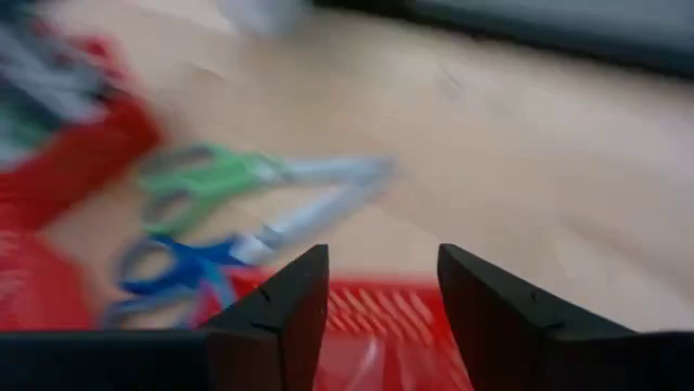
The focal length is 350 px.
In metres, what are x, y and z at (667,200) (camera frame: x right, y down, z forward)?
(0.167, 0.001, 0.181)

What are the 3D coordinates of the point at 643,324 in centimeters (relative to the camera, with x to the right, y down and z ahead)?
(13.4, 5.7, 15.7)

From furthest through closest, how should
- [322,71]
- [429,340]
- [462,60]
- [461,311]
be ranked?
[322,71] → [462,60] → [429,340] → [461,311]

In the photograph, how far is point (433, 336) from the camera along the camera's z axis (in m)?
0.171

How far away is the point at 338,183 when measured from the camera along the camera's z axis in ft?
0.770

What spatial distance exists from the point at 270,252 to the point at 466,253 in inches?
5.83

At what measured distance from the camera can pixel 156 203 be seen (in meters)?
0.262

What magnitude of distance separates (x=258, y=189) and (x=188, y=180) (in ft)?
0.191

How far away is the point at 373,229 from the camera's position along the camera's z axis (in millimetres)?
212

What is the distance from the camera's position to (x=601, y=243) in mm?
178

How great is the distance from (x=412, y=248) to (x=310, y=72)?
0.180 metres

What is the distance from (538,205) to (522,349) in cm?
15.4

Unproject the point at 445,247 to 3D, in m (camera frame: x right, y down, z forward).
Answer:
(0.028, 0.014, 0.103)

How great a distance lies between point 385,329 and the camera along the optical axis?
0.582 feet

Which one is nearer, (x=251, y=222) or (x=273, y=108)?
(x=251, y=222)

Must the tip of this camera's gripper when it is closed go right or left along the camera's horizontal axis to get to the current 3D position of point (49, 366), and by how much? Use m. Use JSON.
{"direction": "left", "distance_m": 0.041}

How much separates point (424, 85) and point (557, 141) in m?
0.099

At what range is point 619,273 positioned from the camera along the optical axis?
0.170 meters

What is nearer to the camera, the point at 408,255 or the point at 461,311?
the point at 461,311

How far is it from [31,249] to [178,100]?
16.4cm

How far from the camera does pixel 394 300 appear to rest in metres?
0.180

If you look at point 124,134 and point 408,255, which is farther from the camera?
point 124,134

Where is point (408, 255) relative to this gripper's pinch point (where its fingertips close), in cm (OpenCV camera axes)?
(2.3, 1.4, 9.0)

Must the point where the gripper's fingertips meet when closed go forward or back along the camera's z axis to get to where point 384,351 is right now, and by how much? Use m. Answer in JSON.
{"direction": "forward", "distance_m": 0.064}

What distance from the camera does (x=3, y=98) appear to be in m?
0.227

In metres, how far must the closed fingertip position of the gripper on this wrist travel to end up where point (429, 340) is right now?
0.086

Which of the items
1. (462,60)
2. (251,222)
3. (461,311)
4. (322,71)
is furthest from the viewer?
(322,71)
